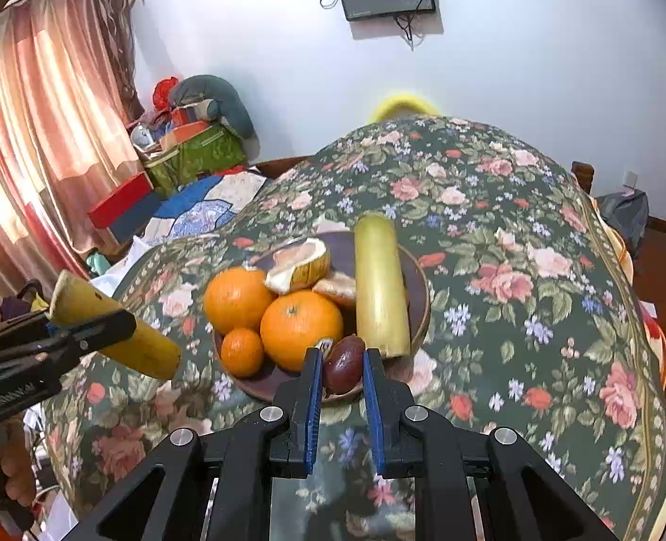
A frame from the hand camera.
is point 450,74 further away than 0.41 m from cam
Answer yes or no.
yes
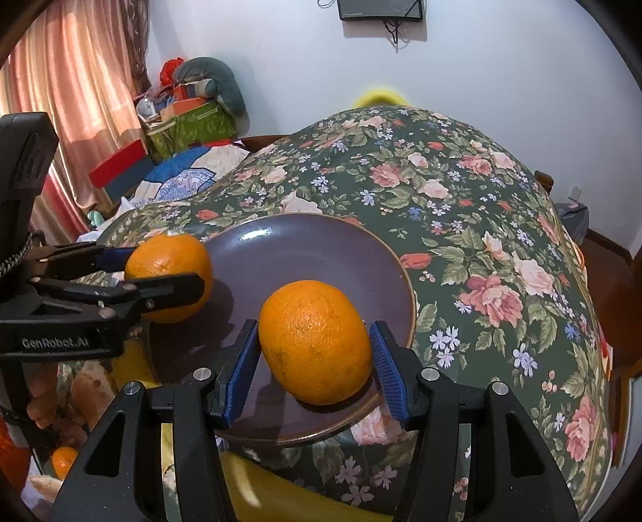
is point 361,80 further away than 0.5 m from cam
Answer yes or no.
yes
